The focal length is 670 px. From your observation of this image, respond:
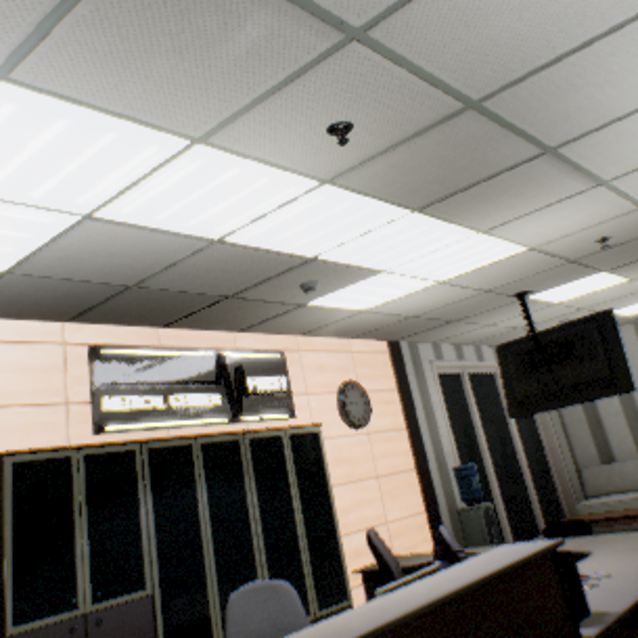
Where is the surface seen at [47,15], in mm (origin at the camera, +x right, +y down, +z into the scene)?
(-948, -1056, 2148)

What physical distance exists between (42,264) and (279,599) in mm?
2517

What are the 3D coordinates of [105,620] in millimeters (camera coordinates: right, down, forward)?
(-1447, 1967, 4865)

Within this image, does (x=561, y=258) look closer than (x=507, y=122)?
No

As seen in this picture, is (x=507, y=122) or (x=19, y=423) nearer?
(x=507, y=122)

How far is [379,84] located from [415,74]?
0.17m

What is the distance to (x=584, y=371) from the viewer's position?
24.0ft

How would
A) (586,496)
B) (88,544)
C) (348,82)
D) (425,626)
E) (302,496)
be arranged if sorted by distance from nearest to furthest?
(425,626), (348,82), (88,544), (302,496), (586,496)

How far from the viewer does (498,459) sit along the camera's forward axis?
11.3m

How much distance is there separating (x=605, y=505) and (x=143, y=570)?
893 centimetres

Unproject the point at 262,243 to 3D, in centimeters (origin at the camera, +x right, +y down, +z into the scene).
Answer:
(-41, -56, 476)

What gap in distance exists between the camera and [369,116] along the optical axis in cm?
325

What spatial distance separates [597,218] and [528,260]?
102 centimetres

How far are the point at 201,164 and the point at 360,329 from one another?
5172 millimetres

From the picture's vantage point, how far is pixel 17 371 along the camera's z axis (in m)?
5.35

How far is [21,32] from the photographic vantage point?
86.1 inches

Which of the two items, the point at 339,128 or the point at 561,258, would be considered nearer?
the point at 339,128

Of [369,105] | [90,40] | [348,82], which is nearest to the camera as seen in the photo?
[90,40]

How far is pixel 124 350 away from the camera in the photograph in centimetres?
607

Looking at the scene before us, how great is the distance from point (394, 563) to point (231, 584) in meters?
1.55

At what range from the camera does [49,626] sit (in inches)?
180

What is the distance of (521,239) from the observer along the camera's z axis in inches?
232

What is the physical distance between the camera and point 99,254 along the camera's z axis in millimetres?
4364
